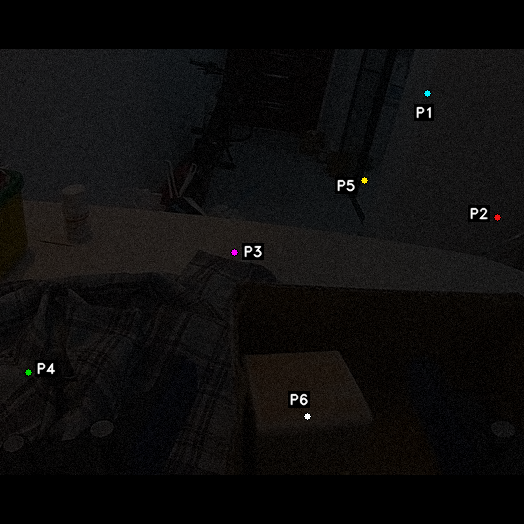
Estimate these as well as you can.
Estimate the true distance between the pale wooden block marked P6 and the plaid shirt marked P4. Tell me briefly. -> About 18.9 centimeters, straight-line.
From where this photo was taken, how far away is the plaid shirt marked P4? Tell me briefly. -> About 18.2 centimeters.
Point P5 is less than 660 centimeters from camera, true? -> Yes
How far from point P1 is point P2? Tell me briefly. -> I'd say 80.1 centimeters.
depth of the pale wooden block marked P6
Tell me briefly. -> Roughly 11.7 centimeters.
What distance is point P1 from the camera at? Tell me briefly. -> Looks like 120.8 centimeters.
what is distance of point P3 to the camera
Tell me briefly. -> I'd estimate 38.2 centimeters.
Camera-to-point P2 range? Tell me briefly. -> It's roughly 150.3 centimeters from the lens.
